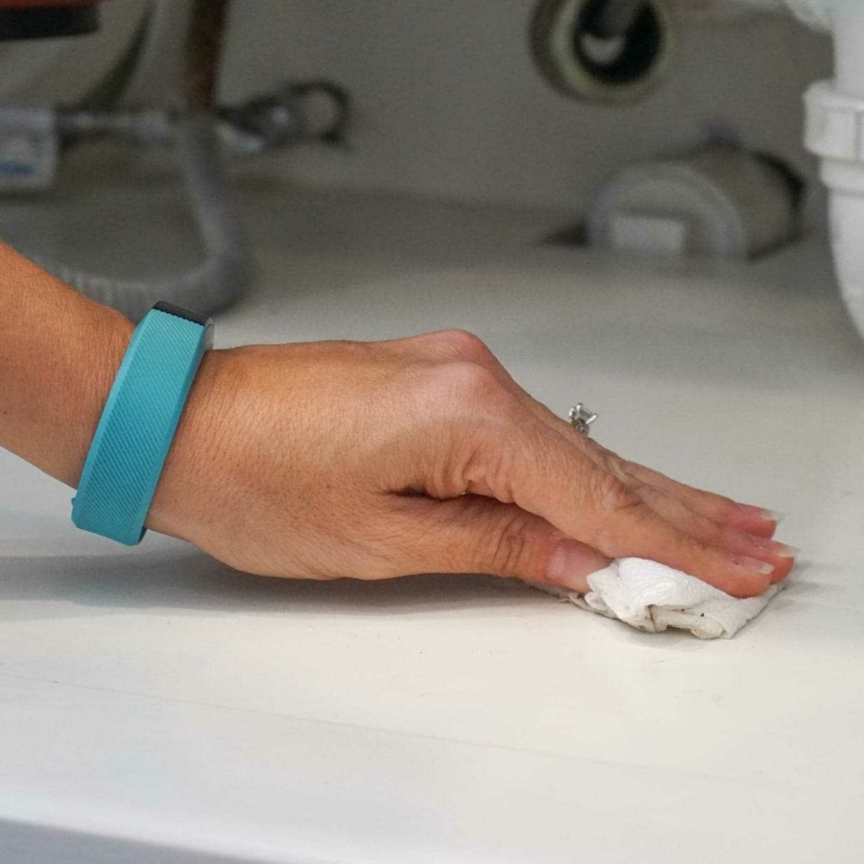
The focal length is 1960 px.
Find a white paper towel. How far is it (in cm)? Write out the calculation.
Location: (664, 600)
Opposite edges: (543, 587), (756, 613)
Size in pixels = √((756 - 543)² + (613 - 587)²) = 215 px
Actual size ≈ 5.5 cm
Depth = focal length · actual size / size in pixels = 1960 · 5.5 / 215 = 50.1 cm
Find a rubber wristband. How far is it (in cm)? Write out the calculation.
Location: (139, 424)
Opposite edges: (101, 534), (181, 309)
Size in pixels = √((181 - 101)² + (534 - 309)²) = 239 px
Actual size ≈ 6.0 cm
Depth = focal length · actual size / size in pixels = 1960 · 6.0 / 239 = 49.2 cm
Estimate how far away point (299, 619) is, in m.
0.514
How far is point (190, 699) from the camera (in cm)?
47.0
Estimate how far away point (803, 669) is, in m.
0.492
